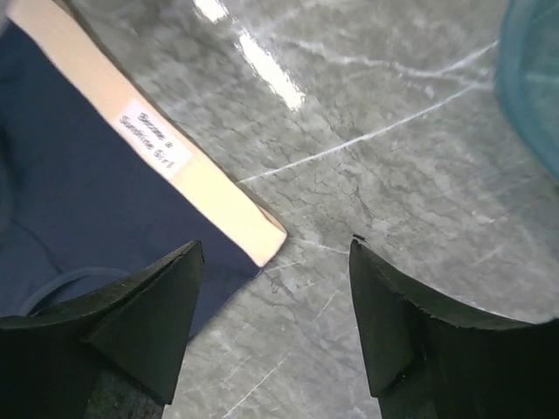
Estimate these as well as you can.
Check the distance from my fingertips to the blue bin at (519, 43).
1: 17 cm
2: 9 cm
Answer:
1
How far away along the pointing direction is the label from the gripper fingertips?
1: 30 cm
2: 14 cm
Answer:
2
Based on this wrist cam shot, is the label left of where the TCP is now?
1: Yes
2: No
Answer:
1
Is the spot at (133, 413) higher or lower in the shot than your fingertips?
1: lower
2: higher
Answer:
1
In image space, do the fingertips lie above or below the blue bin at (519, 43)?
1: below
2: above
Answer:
1
